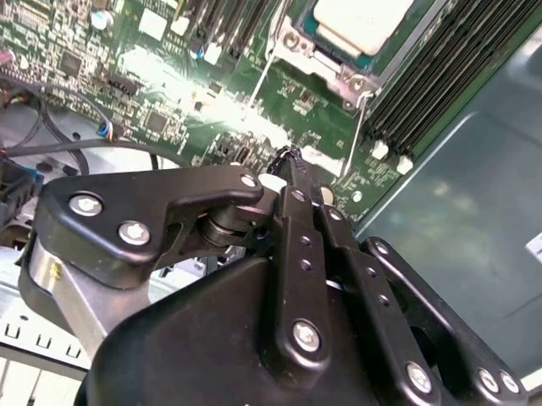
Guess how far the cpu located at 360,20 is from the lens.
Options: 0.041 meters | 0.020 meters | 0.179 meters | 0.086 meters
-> 0.179 meters
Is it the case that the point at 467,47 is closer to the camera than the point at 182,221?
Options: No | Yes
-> No
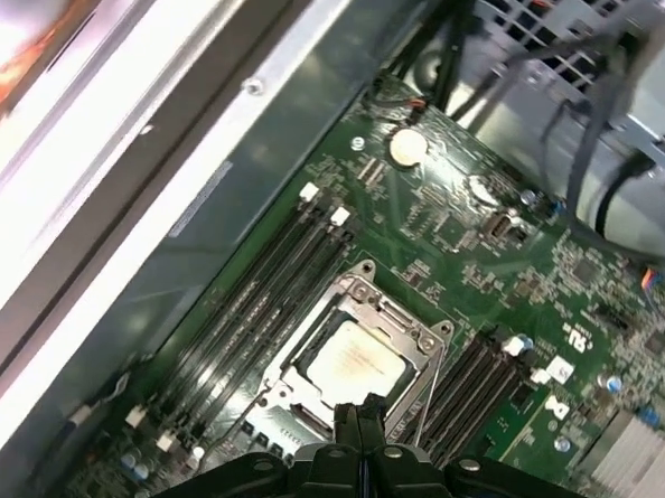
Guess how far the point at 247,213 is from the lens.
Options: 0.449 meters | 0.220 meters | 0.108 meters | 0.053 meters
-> 0.220 meters
